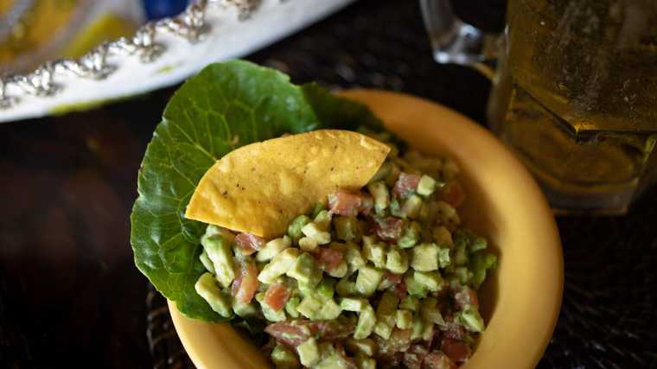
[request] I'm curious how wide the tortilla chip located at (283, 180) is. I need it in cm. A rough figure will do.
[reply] 3
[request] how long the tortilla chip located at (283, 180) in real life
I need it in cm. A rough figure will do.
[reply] 9
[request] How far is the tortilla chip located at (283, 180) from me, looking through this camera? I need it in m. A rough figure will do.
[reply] 0.44
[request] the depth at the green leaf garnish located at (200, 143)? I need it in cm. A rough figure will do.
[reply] 46
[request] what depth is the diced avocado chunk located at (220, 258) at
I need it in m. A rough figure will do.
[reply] 0.42
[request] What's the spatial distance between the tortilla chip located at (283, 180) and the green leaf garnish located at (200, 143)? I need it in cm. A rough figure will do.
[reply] 5
